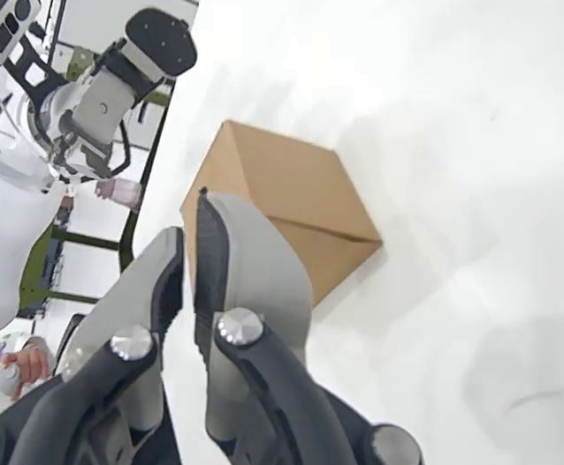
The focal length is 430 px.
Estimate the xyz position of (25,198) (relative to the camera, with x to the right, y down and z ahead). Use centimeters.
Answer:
(-29.3, -4.0, 44.1)

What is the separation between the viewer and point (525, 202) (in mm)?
184

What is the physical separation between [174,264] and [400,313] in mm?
156

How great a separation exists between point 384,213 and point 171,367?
35.0 centimetres

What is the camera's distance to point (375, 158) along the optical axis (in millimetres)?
263

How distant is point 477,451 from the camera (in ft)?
0.596

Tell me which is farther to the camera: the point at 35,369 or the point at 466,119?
the point at 35,369

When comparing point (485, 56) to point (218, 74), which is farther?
point (218, 74)

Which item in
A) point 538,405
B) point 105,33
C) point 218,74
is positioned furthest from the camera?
point 105,33

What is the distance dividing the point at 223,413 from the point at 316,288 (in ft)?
0.610

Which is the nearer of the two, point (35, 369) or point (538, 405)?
point (538, 405)

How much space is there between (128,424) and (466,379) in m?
0.157

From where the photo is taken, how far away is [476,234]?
20.0 cm

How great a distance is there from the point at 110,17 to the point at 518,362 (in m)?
1.668

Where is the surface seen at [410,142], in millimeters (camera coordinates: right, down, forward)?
(69, -50, 242)

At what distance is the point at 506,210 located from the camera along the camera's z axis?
0.623 ft

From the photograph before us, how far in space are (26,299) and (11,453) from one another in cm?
112.5

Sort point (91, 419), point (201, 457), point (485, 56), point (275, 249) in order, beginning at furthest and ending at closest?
point (201, 457) > point (485, 56) > point (275, 249) > point (91, 419)

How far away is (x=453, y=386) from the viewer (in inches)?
7.70

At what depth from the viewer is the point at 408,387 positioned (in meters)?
0.215

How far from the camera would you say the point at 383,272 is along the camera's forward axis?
0.242 meters

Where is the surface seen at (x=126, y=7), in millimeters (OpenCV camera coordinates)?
(-560, -834, 1435)

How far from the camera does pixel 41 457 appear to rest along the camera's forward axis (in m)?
0.059
